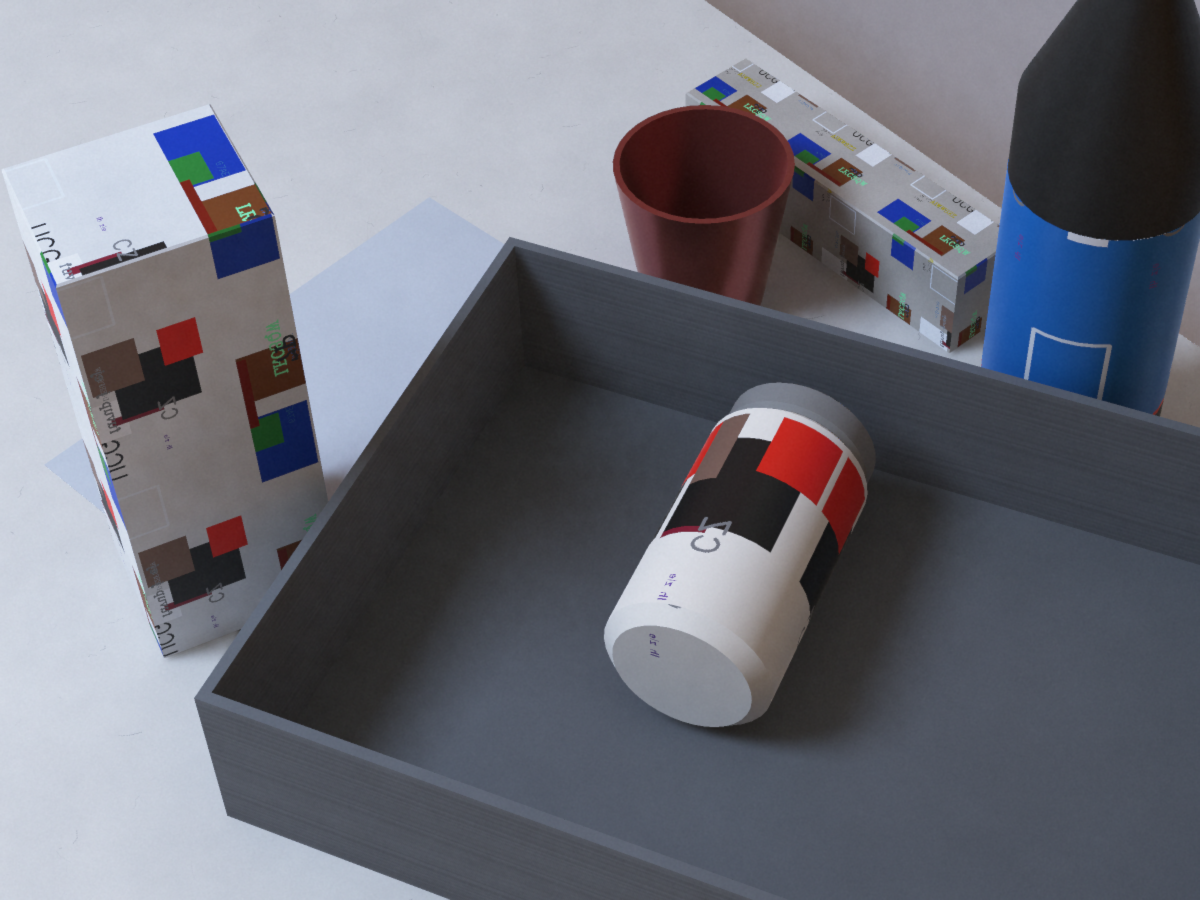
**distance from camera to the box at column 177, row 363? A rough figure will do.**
The camera is 79 cm from the box at column 177, row 363.

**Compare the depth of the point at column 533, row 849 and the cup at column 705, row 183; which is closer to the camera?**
Looks like the point at column 533, row 849.

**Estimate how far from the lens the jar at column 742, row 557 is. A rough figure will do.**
Looks like 83 cm.

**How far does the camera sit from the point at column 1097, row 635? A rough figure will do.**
88 cm or so.

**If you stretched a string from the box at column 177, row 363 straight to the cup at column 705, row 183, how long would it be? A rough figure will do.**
Around 32 cm, point to point.

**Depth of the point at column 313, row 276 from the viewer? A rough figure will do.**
It's 104 cm away.

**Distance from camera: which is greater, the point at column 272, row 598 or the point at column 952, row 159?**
That would be the point at column 952, row 159.

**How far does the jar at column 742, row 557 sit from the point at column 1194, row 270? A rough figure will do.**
Roughly 62 cm.

